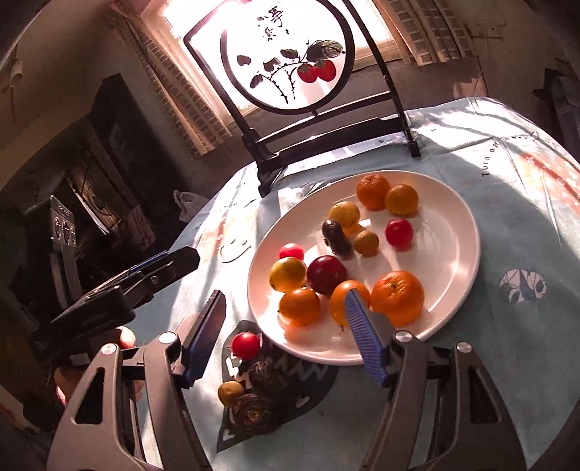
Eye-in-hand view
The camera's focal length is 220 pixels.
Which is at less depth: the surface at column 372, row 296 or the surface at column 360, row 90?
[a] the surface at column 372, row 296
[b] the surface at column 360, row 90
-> [a]
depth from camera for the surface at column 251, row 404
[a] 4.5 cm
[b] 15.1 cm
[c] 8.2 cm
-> [b]
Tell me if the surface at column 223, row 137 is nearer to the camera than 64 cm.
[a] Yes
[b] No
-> [b]
